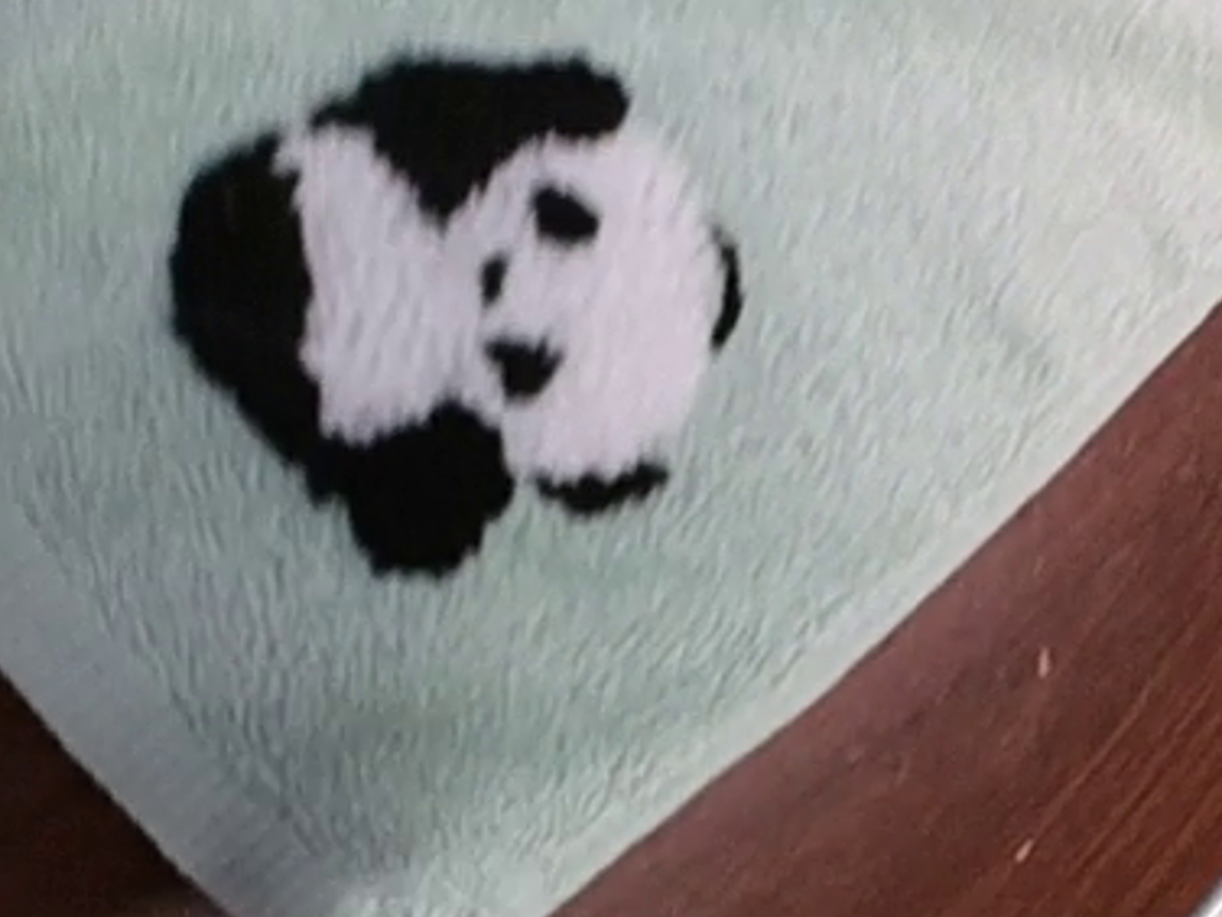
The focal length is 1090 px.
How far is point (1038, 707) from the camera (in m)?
0.167
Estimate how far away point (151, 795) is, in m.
0.114
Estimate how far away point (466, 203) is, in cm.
11.9
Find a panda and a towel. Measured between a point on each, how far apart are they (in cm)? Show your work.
Panda: at (456, 291), depth ≈ 12.0 cm
Towel: at (443, 196), depth ≈ 11.8 cm
Gap in the image plane ≈ 1.0 cm
Depth gap = 12.0 − 11.8 = 0.2 cm
Total distance = √(gap in the image plane² + depth gap²) = √(1.0² + 0.2²) = 1.0 cm
